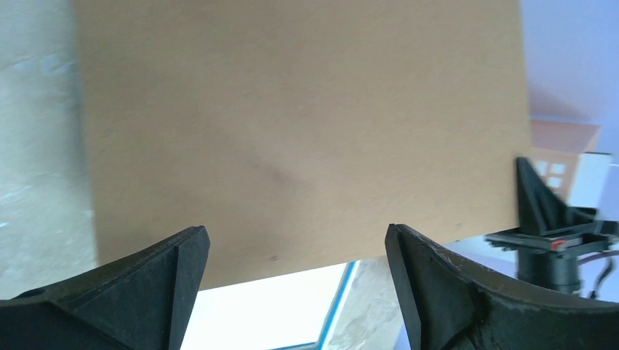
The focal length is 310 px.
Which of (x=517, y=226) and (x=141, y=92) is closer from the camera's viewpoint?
(x=141, y=92)

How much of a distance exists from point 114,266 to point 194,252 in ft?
0.132

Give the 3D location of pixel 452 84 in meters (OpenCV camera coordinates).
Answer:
(0.131, -0.088, 0.295)

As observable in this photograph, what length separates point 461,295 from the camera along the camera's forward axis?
0.081 meters

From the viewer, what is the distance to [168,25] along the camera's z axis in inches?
8.39

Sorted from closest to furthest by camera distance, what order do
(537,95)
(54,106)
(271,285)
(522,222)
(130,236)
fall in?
(130,236)
(54,106)
(522,222)
(271,285)
(537,95)

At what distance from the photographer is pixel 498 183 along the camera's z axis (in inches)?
12.25

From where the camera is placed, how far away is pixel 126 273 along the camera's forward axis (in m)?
0.086

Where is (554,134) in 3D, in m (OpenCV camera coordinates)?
(0.424, -0.077, 0.547)

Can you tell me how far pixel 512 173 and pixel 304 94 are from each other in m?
0.232

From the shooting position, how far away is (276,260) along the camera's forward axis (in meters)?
0.234

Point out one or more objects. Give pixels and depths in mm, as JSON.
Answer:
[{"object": "backing board", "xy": [292, 131], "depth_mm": 241}, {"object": "white sheet", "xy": [270, 306], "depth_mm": 455}]

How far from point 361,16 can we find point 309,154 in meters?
0.129

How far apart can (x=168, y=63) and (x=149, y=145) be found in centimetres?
5.8

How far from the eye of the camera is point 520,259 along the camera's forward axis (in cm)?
34.3

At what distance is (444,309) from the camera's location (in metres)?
0.092

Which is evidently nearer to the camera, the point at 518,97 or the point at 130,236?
the point at 130,236

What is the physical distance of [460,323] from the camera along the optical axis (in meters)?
0.082
